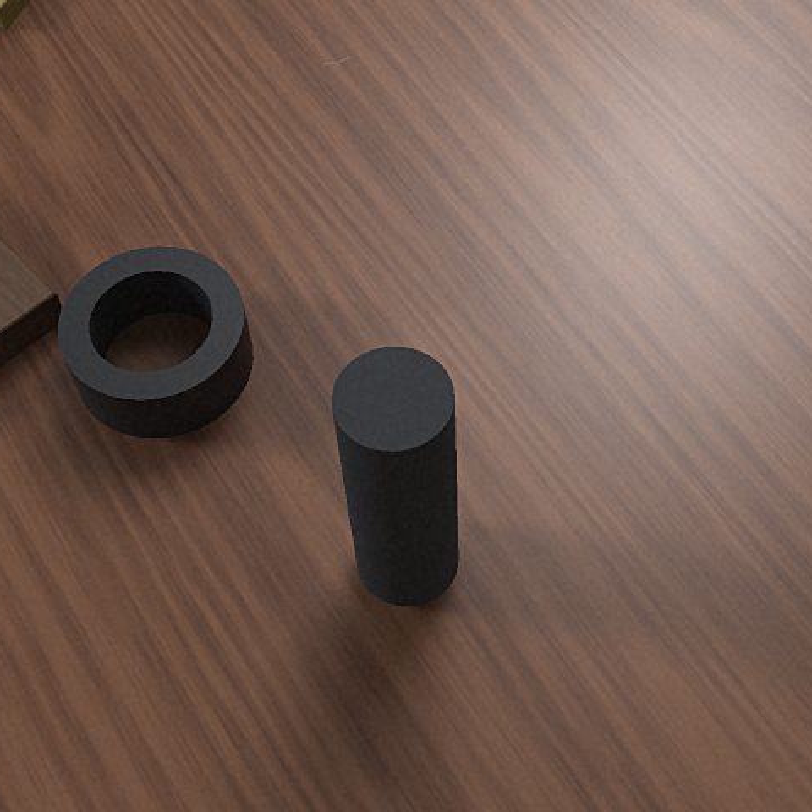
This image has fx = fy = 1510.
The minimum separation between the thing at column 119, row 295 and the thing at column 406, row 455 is 5.2 centimetres.
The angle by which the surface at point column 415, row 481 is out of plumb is 0 degrees.
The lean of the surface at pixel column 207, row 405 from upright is 0 degrees.
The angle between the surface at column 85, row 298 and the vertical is 89 degrees.
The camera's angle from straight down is 32 degrees.
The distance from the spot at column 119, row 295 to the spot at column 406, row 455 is 13.0 centimetres.
